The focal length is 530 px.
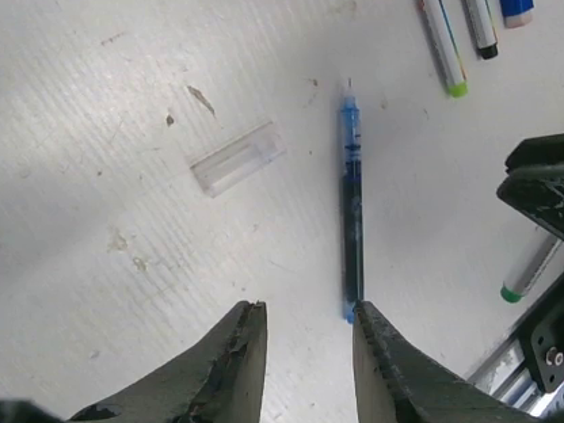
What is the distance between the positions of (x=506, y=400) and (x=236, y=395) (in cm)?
33.6

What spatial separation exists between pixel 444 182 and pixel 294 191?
10.0 centimetres

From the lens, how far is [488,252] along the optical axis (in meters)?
0.331

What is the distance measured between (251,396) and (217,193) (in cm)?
13.5

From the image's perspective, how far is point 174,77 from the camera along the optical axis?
221 mm

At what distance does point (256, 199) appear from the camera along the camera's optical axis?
0.246 meters

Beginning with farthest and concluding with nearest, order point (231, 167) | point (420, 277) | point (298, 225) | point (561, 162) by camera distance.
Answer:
point (420, 277), point (298, 225), point (231, 167), point (561, 162)

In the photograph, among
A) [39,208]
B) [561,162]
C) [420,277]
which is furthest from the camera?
[420,277]

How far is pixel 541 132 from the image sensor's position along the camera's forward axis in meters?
0.341

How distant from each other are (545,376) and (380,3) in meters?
0.285

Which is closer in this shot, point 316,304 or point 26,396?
point 26,396

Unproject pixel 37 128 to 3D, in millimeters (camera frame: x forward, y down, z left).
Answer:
(198, -30, 88)

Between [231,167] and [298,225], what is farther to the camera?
[298,225]

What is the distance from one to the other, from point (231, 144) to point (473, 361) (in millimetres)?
221

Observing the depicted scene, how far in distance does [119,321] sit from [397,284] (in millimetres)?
152

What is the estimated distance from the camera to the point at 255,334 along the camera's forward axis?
118mm

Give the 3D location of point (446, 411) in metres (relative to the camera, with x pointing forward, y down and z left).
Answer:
(0.071, 0.028, -0.023)

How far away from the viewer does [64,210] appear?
0.206 m

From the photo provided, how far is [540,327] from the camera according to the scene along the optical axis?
358mm

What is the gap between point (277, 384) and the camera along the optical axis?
264 millimetres

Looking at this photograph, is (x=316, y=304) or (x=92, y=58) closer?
(x=92, y=58)

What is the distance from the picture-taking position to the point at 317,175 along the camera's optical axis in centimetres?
26.0

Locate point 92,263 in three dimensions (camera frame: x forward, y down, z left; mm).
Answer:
(213, 21, 75)
